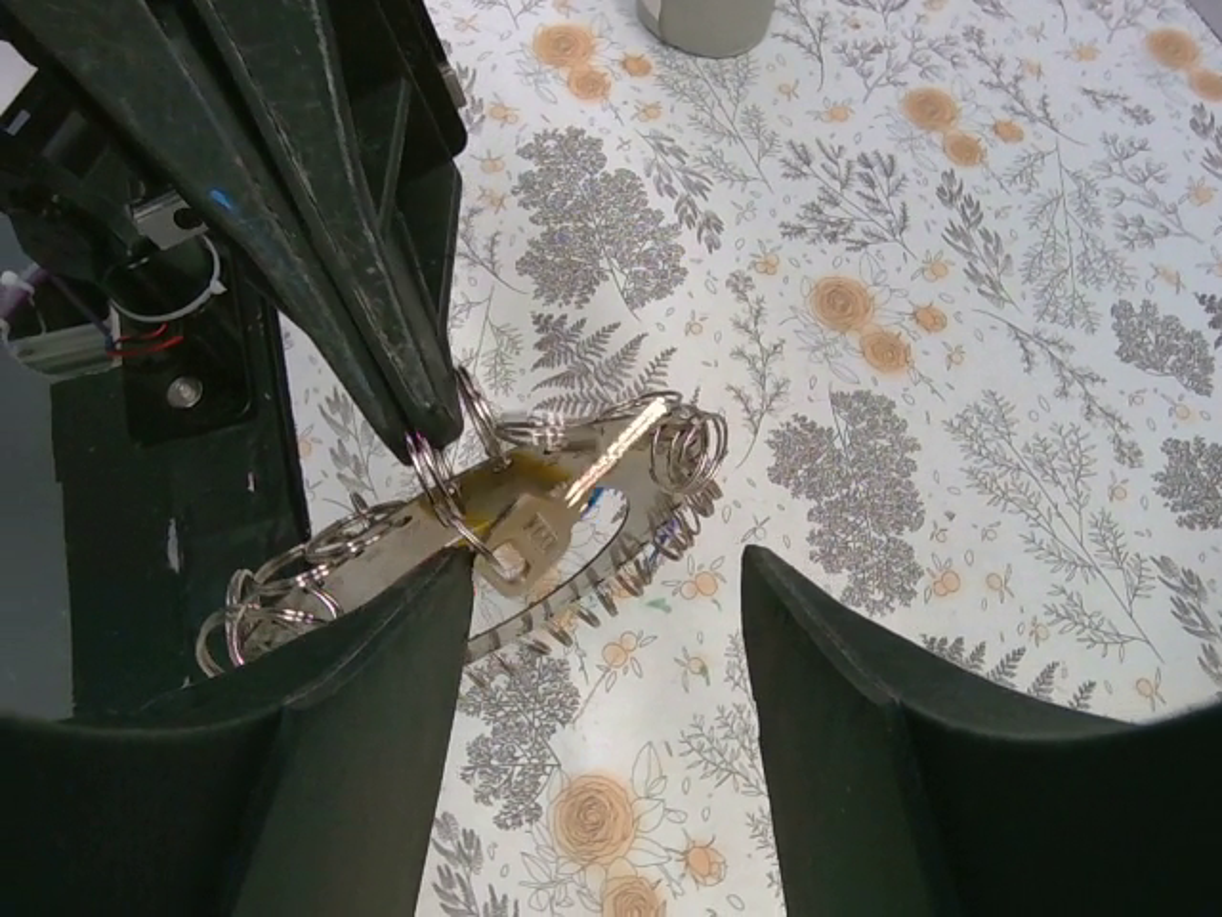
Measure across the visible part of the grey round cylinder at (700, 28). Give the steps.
Physical span: about 8.4 cm
Opposite edges: (648, 28), (766, 28)
Span in pixels = 766 - 648 = 118 px
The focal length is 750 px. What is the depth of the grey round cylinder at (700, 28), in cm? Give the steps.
Distance = focal length * physical span / span in pixels = 750 * 8.4 / 118 = 53.4 cm
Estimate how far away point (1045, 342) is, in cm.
45.7
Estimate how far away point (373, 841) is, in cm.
8.8
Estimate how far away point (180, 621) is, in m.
0.386
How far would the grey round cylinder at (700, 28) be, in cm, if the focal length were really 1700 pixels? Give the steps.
Distance = focal length * physical span / span in pixels = 1700 * 8.4 / 118 = 121.0 cm
